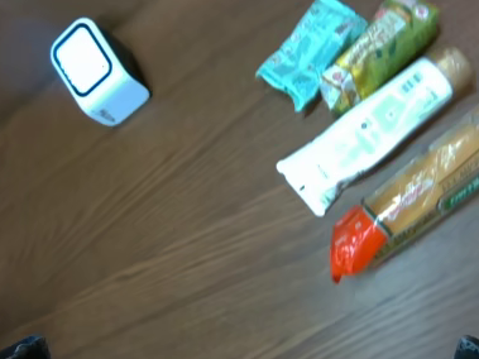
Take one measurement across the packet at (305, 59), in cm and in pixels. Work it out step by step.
Real span ≈ 12.4 cm
Edges: (281, 90), (348, 8)
Span in pixels = √((348 − 281)² + (90 − 8)²) = 106 px
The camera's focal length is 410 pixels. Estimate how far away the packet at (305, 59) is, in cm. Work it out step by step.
Depth = focal length × real span ÷ span in pixels = 410 × 12.4 ÷ 106 = 48.0 cm
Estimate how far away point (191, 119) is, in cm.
56.9
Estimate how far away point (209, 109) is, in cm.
55.7
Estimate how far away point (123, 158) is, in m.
0.614
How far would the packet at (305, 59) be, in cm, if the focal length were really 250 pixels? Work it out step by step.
Depth = focal length × real span ÷ span in pixels = 250 × 12.4 ÷ 106 = 29.2 cm
